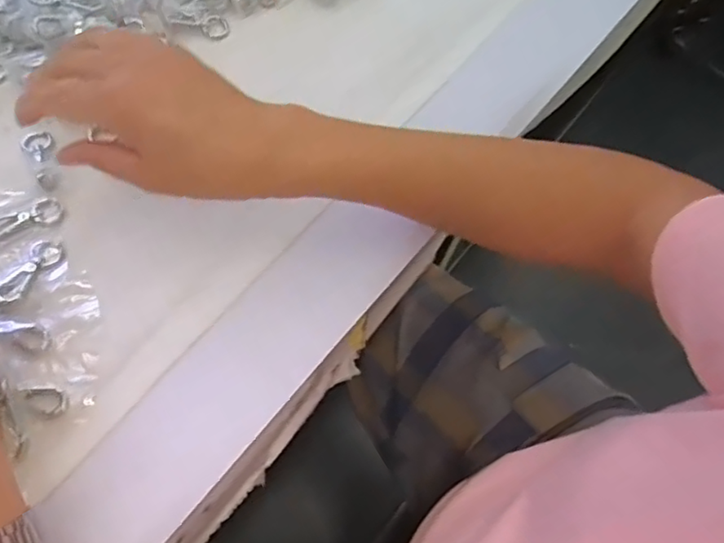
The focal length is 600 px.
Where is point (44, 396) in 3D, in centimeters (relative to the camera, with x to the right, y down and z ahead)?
(-20.1, 7.9, 36.6)

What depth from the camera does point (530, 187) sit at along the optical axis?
0.399 meters

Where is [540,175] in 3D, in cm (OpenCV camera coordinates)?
(11.4, -6.2, 39.4)

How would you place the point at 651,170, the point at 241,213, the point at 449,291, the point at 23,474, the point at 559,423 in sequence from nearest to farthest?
the point at 23,474
the point at 651,170
the point at 241,213
the point at 559,423
the point at 449,291

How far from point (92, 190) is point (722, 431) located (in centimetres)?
41.1

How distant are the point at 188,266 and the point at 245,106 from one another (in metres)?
0.128

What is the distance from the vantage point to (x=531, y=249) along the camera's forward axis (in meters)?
0.414

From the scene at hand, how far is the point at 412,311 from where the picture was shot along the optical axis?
579mm

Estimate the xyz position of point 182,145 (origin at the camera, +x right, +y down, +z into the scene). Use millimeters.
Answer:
(-107, -75, 349)

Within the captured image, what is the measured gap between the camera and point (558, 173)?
15.43 inches

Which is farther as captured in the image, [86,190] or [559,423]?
[559,423]

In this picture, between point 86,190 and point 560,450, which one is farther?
point 86,190

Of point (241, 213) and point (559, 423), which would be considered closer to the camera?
point (241, 213)

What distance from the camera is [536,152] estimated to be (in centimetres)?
39.9

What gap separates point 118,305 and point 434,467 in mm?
352

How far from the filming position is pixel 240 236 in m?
0.429

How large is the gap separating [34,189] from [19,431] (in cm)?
17.9

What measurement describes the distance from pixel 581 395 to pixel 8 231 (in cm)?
50.4

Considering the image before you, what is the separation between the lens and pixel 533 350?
1.931ft

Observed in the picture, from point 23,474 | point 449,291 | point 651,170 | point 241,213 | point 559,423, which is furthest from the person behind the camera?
point 449,291

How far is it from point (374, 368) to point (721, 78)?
1.440 metres

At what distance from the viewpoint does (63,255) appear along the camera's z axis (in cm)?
41.1

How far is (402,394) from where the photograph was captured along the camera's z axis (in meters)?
0.596
